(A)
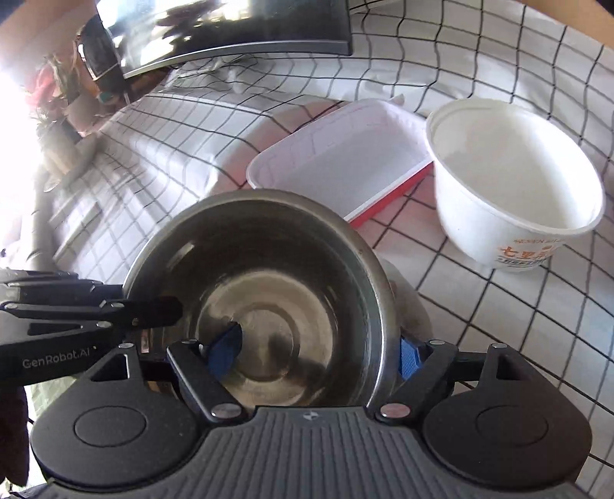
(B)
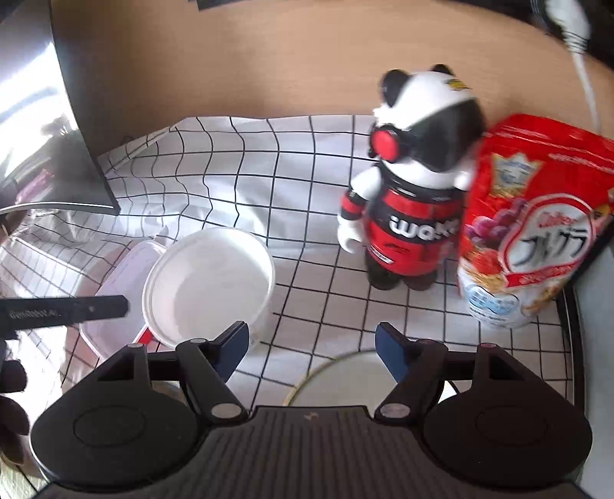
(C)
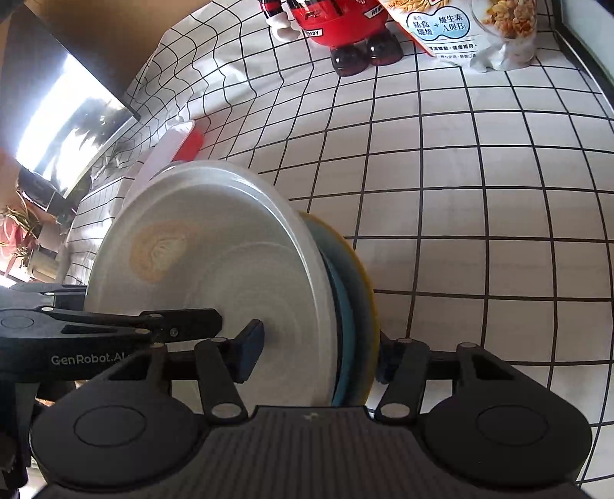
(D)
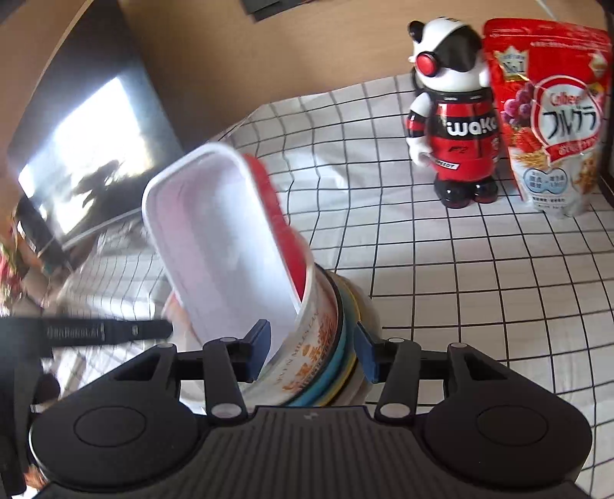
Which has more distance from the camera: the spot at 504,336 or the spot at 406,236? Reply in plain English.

The spot at 406,236 is the farther one.

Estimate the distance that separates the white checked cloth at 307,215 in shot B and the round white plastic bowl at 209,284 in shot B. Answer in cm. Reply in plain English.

Around 15.1 cm, point to point.

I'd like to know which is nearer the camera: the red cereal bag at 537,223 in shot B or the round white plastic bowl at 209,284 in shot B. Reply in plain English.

Closer: the red cereal bag

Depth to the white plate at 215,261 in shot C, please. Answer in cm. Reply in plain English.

The white plate at 215,261 in shot C sits about 15.8 cm away.

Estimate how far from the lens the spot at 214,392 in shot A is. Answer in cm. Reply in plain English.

Its depth is about 6.2 cm.

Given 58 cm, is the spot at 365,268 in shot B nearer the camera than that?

Yep

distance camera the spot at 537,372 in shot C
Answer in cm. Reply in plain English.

I'd estimate 11.8 cm.

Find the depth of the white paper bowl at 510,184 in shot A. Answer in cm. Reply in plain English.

Around 22.0 cm.

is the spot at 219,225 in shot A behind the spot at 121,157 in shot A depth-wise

Nope

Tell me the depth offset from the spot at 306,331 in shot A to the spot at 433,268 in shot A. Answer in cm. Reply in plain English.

Around 6.0 cm, I think.

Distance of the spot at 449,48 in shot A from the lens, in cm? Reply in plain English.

Approximately 23.1 cm.

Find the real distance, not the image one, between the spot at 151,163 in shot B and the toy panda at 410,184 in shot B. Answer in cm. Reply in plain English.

It comes to 36.6 cm.

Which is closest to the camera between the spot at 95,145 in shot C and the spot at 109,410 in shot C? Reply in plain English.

That's the spot at 109,410 in shot C.

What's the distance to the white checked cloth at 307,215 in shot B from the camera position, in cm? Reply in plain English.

Maybe 36.1 cm.

